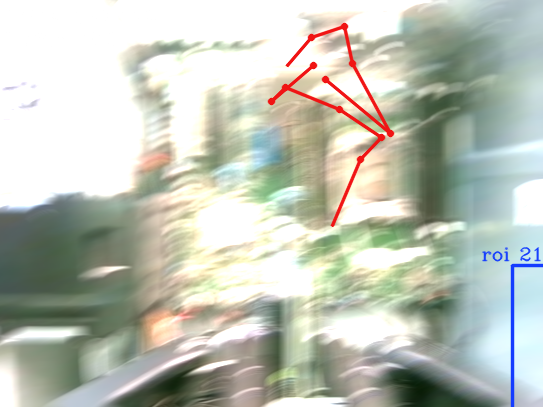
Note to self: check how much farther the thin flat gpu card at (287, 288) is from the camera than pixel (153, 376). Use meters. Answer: roughly 0.042 m
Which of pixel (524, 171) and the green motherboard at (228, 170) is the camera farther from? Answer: the green motherboard at (228, 170)
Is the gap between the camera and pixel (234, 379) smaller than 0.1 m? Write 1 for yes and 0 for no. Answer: 1
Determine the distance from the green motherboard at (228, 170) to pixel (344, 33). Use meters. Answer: roughly 0.187 m
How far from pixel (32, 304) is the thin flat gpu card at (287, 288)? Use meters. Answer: roughly 0.192 m
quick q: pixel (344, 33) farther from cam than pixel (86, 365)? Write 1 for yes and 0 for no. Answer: 1
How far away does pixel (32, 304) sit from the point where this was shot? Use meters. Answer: roughly 0.219 m
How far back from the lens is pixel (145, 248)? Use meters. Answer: roughly 0.267 m
